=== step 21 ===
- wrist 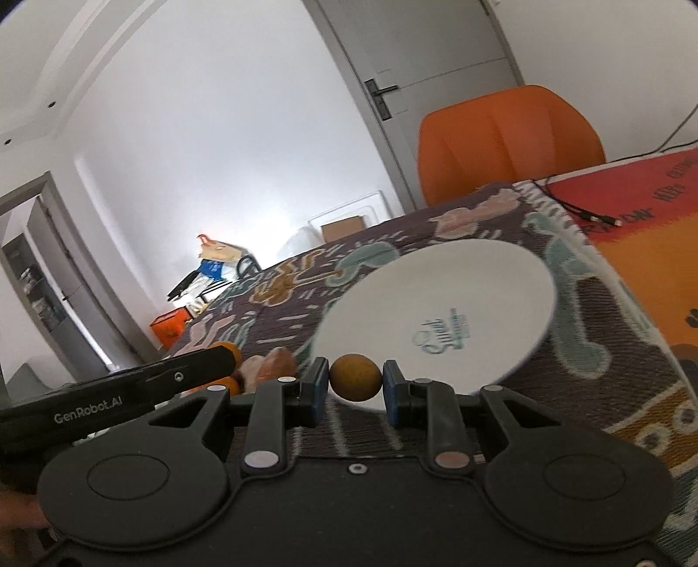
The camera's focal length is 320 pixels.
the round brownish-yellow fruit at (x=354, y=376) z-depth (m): 0.12
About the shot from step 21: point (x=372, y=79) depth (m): 1.43
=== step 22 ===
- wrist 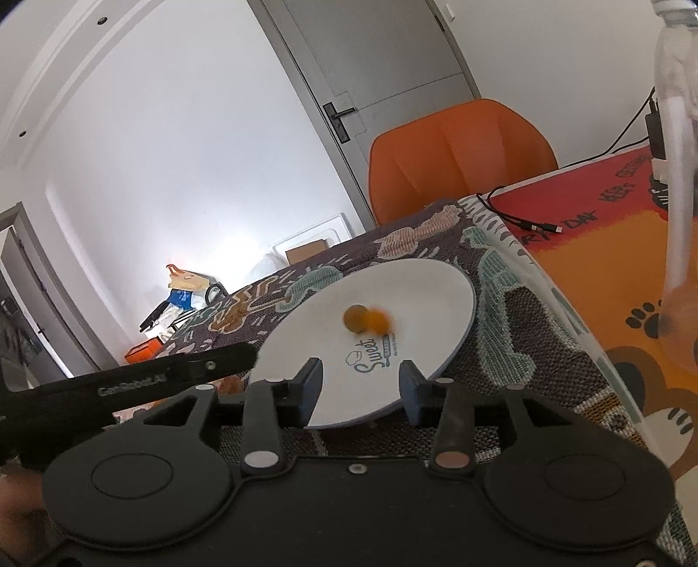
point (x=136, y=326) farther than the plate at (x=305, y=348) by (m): 1.95
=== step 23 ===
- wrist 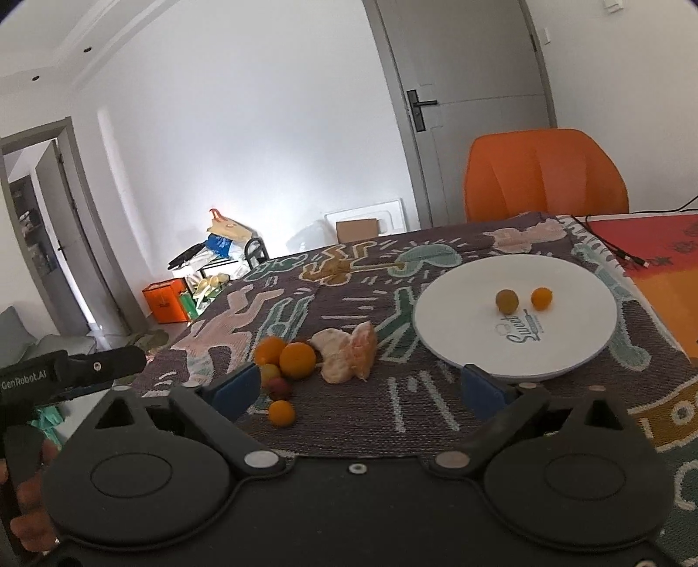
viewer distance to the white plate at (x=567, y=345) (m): 0.25
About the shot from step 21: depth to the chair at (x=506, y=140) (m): 0.69
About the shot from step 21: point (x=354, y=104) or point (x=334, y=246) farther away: point (x=354, y=104)
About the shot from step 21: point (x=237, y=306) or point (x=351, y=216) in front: point (x=237, y=306)
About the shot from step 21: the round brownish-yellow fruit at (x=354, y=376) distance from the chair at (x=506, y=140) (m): 0.79
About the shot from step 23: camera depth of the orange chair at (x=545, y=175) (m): 0.74
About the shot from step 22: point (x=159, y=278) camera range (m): 2.06
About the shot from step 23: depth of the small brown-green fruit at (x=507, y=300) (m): 0.32
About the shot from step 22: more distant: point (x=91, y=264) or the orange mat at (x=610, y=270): point (x=91, y=264)
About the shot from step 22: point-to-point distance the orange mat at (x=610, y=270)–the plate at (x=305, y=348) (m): 0.31
